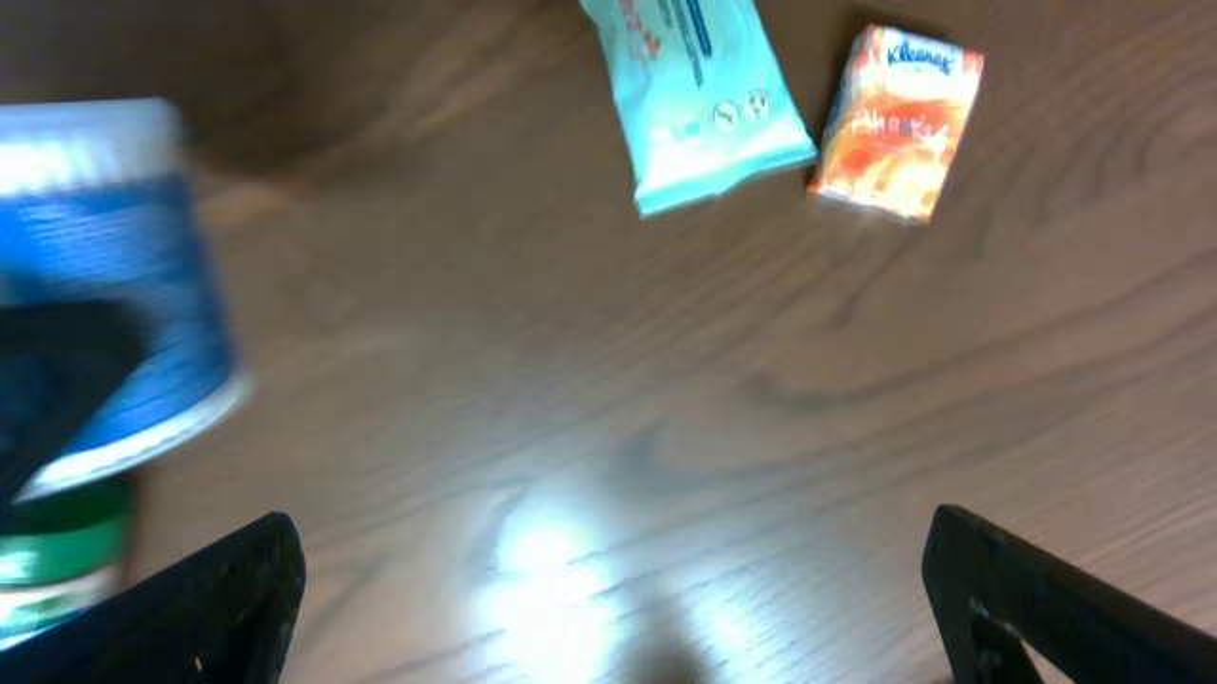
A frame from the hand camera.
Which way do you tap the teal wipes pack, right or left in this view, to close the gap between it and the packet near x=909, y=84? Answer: right
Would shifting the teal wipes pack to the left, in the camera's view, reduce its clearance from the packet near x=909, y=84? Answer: no
